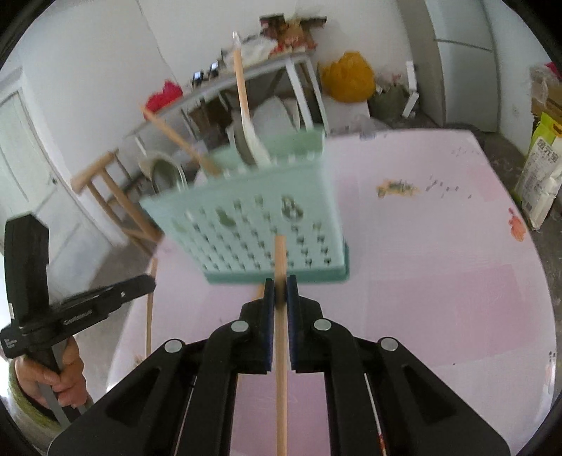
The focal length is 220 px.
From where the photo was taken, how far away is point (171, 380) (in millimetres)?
51

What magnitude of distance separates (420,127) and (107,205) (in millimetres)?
2096

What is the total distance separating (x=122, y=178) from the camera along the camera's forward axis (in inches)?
58.58

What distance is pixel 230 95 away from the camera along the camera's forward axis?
1.827 metres

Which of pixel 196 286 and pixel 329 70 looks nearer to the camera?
pixel 196 286

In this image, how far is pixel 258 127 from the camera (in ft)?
4.528

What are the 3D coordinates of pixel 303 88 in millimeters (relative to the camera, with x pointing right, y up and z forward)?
(186, 1080, 1360)

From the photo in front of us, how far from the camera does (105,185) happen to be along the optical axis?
52.95 inches

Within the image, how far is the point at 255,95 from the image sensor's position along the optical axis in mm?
1693

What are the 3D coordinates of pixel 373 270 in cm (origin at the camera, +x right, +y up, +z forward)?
(10.1, -4.1, 21.3)

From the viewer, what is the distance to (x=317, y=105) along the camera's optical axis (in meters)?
1.441

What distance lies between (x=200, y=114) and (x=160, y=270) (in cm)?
177.3

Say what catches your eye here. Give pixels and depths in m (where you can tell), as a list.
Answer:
- mint green star-holed utensil basket (256,225): 0.179 m
- white spoon (255,140)
- pink table (439,267): 0.181 m

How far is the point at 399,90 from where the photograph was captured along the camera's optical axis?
1.301 meters

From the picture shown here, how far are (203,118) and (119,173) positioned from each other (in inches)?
35.26

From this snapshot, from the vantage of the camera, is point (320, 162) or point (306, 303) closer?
point (306, 303)

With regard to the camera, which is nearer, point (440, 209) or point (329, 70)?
point (440, 209)

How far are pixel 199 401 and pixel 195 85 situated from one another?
1.750 metres
